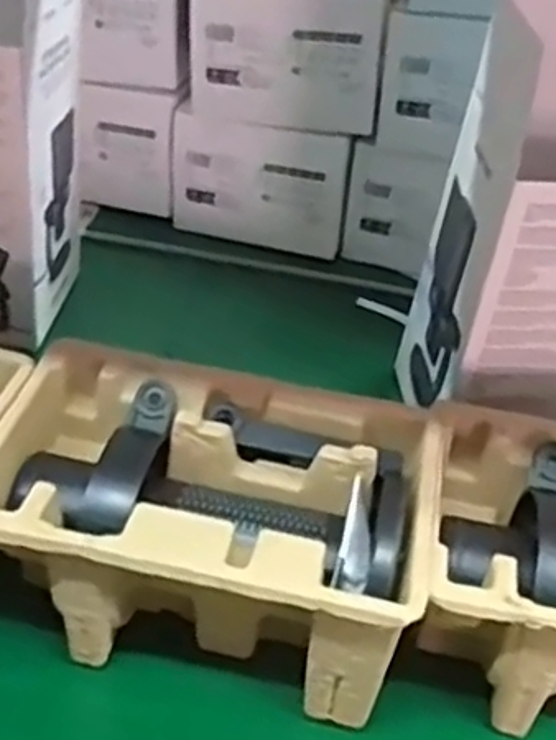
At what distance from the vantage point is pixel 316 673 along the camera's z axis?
1.571ft

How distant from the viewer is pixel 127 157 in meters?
0.822

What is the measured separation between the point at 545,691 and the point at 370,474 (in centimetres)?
13.6

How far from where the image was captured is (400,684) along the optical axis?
1.801 feet

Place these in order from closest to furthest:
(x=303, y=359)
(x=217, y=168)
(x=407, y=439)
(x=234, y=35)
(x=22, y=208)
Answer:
(x=407, y=439) < (x=22, y=208) < (x=234, y=35) < (x=217, y=168) < (x=303, y=359)

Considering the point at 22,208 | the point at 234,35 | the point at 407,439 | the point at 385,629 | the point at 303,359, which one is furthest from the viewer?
the point at 303,359

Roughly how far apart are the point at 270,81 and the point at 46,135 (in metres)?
0.197

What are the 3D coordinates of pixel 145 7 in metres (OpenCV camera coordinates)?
(-0.107, -0.292, 0.748)

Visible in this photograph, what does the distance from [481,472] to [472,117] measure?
0.222m

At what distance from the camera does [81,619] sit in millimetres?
487

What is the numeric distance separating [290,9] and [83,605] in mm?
467

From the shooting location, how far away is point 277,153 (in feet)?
2.575

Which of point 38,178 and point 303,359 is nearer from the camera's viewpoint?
point 38,178

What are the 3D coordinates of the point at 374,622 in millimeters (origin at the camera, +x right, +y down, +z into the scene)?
(43, 111, 429)

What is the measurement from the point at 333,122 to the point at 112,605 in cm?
43.8

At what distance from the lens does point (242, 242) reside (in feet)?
2.789

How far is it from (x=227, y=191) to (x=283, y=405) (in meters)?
0.336

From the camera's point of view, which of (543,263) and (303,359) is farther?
(303,359)

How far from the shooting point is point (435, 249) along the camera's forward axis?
66.3cm

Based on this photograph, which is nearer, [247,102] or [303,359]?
[247,102]

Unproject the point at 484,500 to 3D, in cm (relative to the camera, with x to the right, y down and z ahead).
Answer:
(12.0, 7.5, 55.6)

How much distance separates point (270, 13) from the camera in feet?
2.341

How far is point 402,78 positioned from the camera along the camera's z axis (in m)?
0.729
